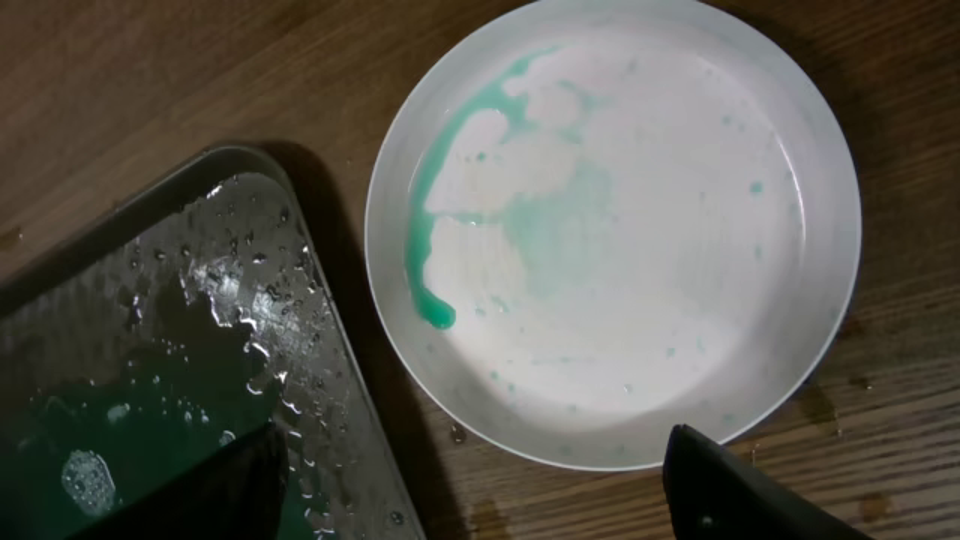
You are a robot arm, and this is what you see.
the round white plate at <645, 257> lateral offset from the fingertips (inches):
right: 3
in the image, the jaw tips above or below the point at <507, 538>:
above
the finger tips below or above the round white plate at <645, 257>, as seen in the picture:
below
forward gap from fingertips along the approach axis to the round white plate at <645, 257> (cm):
12
